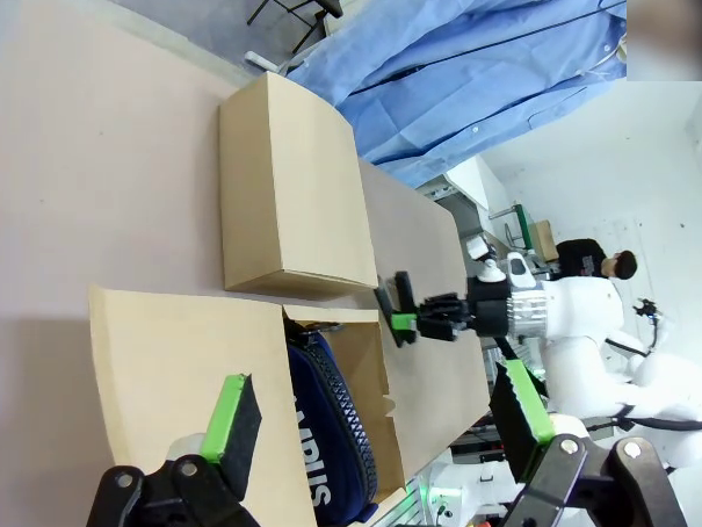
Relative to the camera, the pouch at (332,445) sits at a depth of 38 centimeters.
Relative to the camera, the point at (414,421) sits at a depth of 72 centimeters.
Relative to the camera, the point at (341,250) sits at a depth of 48 centimeters.
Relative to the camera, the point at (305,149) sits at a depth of 47 centimeters.
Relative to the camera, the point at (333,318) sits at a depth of 45 centimeters.
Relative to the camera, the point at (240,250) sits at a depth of 43 centimeters.
